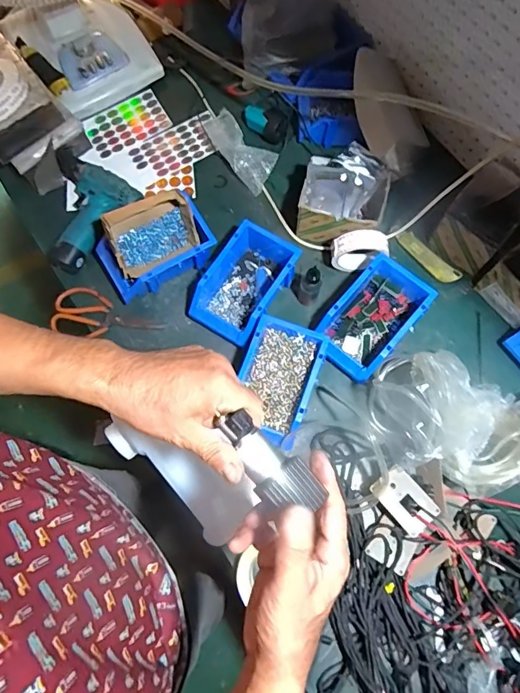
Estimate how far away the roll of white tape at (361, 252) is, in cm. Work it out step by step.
Endpoints: (330, 260), (387, 239)
Real size ~ 10.3 cm
Apparent size = sqrt((387 - 330)**2 + (260 - 239)**2) = 61 px
Focal length ~ 460 px
Depth = focal length * real size / apparent size = 460 * 10.3 / 61 = 77.7 cm
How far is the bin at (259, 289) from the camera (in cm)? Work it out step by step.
Endpoints: (279, 237), (210, 331)
Real size ~ 19.7 cm
Apparent size = sqrt((279 - 210)**2 + (331 - 237)**2) = 117 px
Depth = focal length * real size / apparent size = 460 * 19.7 / 117 = 77.5 cm
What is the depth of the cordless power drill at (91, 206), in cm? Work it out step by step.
Endpoints: (125, 180), (52, 264)
Real size ~ 20.5 cm
Apparent size = sqrt((125 - 52)**2 + (264 - 180)**2) = 111 px
Depth = focal length * real size / apparent size = 460 * 20.5 / 111 = 85.0 cm
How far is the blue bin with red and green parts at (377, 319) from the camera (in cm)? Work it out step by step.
Endpoints: (411, 272), (333, 364)
Real size ~ 19.8 cm
Apparent size = sqrt((411 - 333)**2 + (364 - 272)**2) = 121 px
Depth = focal length * real size / apparent size = 460 * 19.8 / 121 = 75.3 cm
